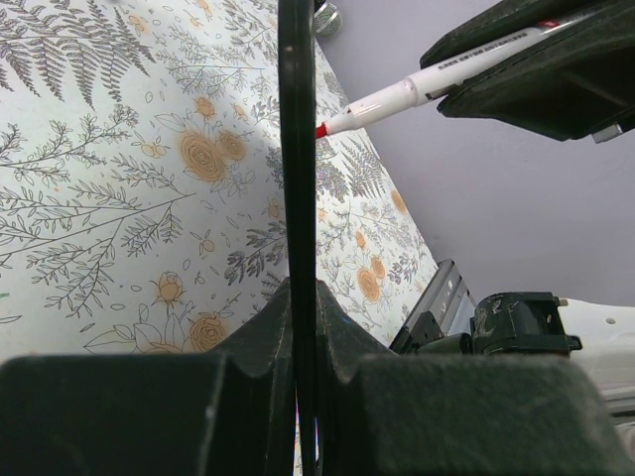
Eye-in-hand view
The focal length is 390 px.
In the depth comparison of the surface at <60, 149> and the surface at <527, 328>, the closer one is the surface at <60, 149>.
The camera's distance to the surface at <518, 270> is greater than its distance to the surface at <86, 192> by 40.8 centimeters.
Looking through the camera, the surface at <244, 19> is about 45.5 centimeters away.
